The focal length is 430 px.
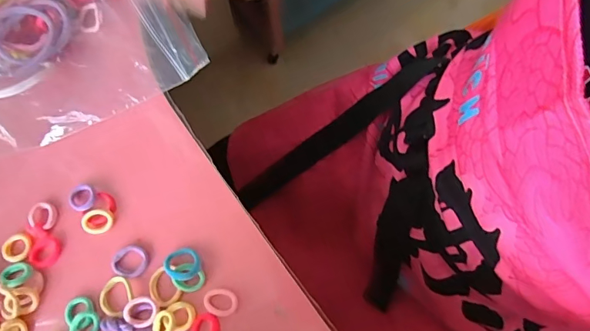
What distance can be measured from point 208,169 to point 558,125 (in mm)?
221

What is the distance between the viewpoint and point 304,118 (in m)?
0.57

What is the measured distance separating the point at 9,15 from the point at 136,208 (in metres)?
0.18

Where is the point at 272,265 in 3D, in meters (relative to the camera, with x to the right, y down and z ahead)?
(-0.015, 0.068, 0.296)

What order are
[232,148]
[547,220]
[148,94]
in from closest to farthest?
[547,220], [148,94], [232,148]

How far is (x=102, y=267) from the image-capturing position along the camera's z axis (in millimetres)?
295

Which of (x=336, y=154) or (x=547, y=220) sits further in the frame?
(x=336, y=154)

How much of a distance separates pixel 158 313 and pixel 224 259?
0.05 metres

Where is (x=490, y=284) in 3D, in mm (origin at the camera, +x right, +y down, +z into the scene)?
(164, 100, 365)

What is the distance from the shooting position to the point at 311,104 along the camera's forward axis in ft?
1.92

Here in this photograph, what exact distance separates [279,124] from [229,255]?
324mm

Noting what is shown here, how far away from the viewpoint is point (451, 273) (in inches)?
15.83

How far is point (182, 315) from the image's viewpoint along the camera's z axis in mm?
284

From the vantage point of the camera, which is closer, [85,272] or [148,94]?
[85,272]

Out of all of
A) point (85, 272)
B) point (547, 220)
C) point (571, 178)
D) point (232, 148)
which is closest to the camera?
point (571, 178)

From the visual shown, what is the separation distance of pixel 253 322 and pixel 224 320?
1.9cm

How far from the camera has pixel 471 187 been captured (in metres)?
0.33

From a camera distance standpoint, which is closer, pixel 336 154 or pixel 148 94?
pixel 148 94

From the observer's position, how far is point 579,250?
22.2 centimetres

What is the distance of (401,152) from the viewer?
43.3 cm

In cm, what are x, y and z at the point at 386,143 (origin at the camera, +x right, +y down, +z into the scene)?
(9.6, -2.3, 46.0)

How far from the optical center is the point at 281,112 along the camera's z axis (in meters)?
0.64

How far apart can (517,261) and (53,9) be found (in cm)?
39.7
